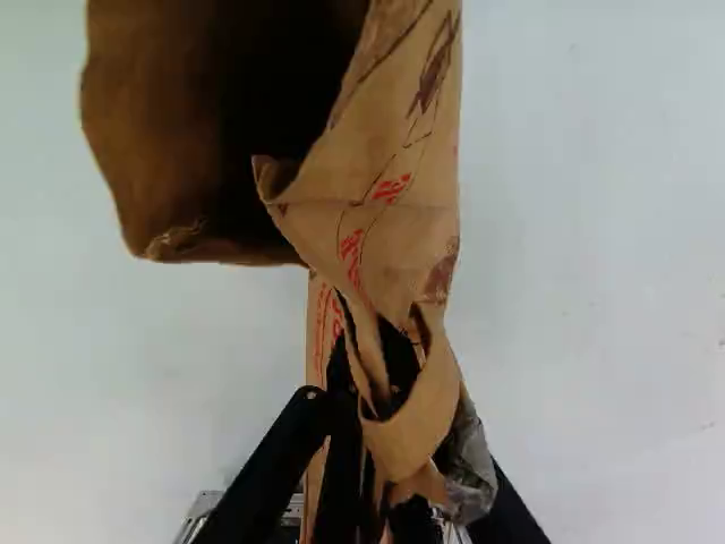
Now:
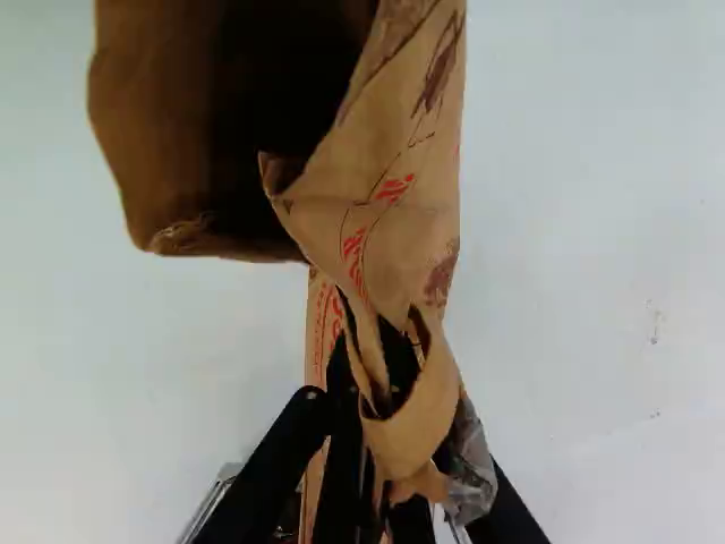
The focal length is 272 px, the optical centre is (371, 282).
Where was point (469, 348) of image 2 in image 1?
[498, 353]
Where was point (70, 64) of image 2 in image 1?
out of view
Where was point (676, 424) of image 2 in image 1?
out of view
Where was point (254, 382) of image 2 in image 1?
[230, 395]
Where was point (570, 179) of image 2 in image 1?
[647, 130]
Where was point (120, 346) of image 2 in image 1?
[64, 353]
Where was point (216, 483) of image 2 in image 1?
[190, 516]
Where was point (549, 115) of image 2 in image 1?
[626, 35]
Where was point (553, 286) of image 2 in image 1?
[611, 275]
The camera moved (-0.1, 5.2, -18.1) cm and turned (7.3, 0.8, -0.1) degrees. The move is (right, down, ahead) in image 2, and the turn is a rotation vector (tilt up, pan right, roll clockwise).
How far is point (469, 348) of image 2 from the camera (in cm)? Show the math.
Same point in image 1: (498, 353)
Lens distortion: small
With the camera's turn undone = (498, 353) rotated by (-7.3, -0.8, 0.1) degrees = (499, 391)
Disparity in y = 391 - 348 = 43 px
Pixels from centre = 391 - 282 = 109 px
Depth = (focal length · move down - pixels from centre · move ahead) / disparity = (272 · 5.2 - 109 · (-18.1)) / 43 = (1414.4 - (-1972.9)) / 43 = 3387.3 / 43 = 78.8 cm
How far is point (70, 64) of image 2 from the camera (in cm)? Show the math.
Same point in image 1: out of view, so can't triangulate
Depth ≈ 67.9 cm
